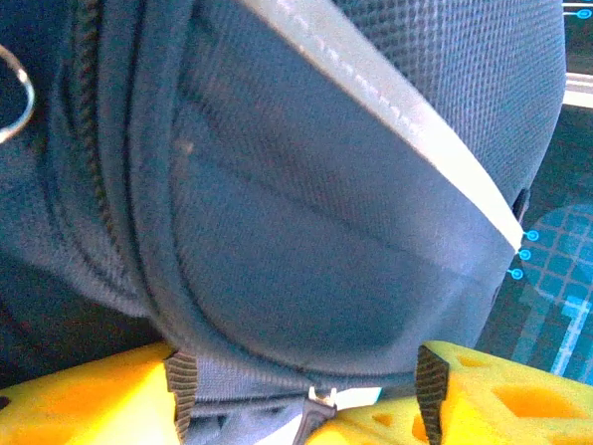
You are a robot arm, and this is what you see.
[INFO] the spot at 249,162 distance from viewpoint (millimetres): 61
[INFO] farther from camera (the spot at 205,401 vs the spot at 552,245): spot at 552,245
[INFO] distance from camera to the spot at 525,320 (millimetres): 662
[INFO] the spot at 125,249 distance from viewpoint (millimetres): 61
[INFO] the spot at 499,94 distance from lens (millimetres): 89
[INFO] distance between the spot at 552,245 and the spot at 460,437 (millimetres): 727
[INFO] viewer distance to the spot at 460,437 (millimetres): 69
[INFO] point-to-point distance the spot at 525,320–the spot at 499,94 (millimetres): 699
